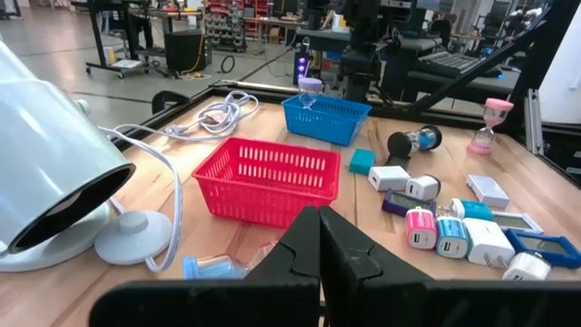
[request] whats the distance to the blue digital clock located at (556, 249) from the gripper fingers
(in cm) Format: JSON
[reply] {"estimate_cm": 35.1}
[request] How far past the fingertips, in the pointing direction, is the teal block located at (361, 163), in cm? Format: JSON
[reply] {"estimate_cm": 33.1}
[request] You're trying to reach the teal block located at (361, 163). Move left or right? Format: JSON
[reply] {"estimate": "right"}
